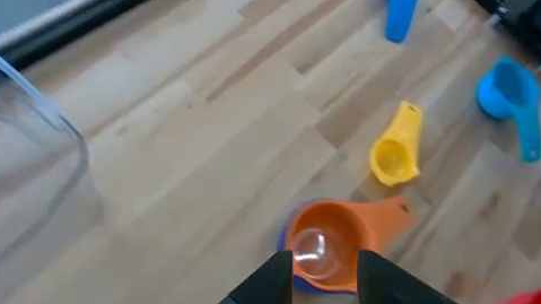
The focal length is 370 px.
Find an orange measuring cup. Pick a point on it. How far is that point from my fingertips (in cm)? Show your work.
Where the fingertips would meet: pixel (330, 268), depth ~ 11.0 cm
Orange measuring cup: pixel (334, 227), depth ~ 36.2 cm
Ahead = object depth - fingertip depth = 36.2 - 11.0 = 25.2 cm
Right of the fingertips ~ 2.8 cm
Down from the fingertips ~ 0.4 cm
Total distance = sqrt(ahead**2 + right**2 + down**2) = sqrt(25.2**2 + 2.8**2 + 0.4**2) = 25.4 cm
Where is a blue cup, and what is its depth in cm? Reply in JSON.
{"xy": [508, 88], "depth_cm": 47.7}
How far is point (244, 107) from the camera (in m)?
0.405
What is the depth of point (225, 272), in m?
0.346
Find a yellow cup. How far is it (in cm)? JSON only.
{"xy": [395, 149], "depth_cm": 42.0}
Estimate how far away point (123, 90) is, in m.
0.375
